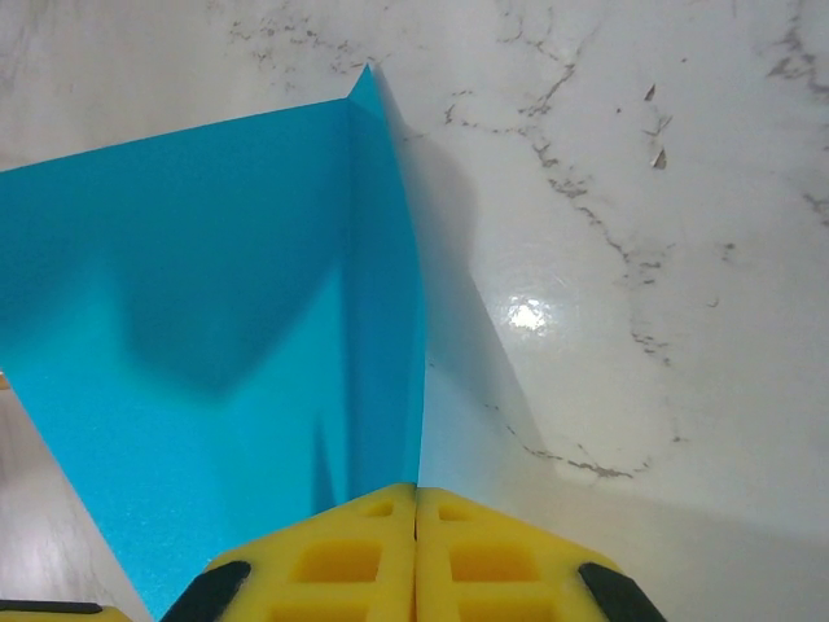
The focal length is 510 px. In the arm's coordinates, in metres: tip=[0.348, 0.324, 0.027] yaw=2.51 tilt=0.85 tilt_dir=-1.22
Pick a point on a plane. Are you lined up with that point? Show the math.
Plane: at (193, 324)
Spot straight below the gripper: (462, 494)
Error right in the picture ≈ -0.044 m
Error up in the picture ≈ 0.033 m
Picture right, in the arm's axes = (cos(yaw), sin(yaw)) = (cos(2.51), sin(2.51)) = (-0.807, 0.590)
Picture up, in the arm's axes = (-sin(yaw), cos(yaw)) = (-0.590, -0.807)
Move = error right * picture right + error up * picture up = -0.044 * (-0.807, 0.590) + 0.033 * (-0.590, -0.807) = (0.016, -0.053) m
New position = tip + move = (0.348, 0.324) + (0.016, -0.053) = (0.364, 0.271) m
Distance to move = sqrt(0.016^2 + (-0.053)^2) = 0.055 m
Lined up (within 0.02 m)? 0.055 >= 0.02, so no
